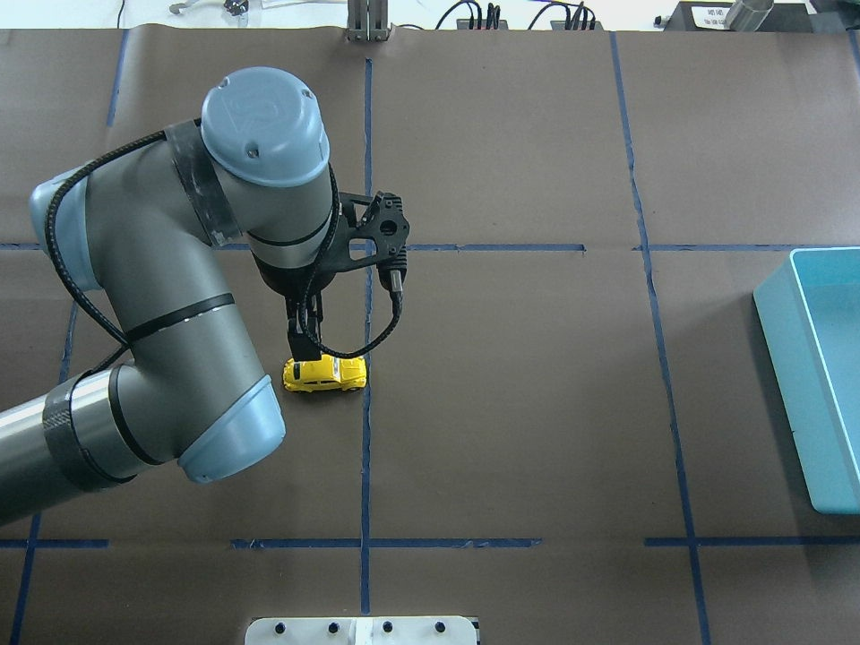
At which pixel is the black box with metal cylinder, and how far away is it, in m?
(709, 15), 1.102 m
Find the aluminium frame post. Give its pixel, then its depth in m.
(366, 21), 0.992 m
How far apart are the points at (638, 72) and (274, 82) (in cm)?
82.6
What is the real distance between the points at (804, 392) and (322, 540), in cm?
62.1
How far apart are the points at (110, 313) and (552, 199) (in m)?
0.65
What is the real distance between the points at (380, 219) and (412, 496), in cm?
39.0
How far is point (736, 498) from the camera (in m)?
0.79
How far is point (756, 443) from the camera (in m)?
0.80
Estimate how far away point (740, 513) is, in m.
0.77
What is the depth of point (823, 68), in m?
1.02
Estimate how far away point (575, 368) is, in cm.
83.6
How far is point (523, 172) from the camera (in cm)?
94.4
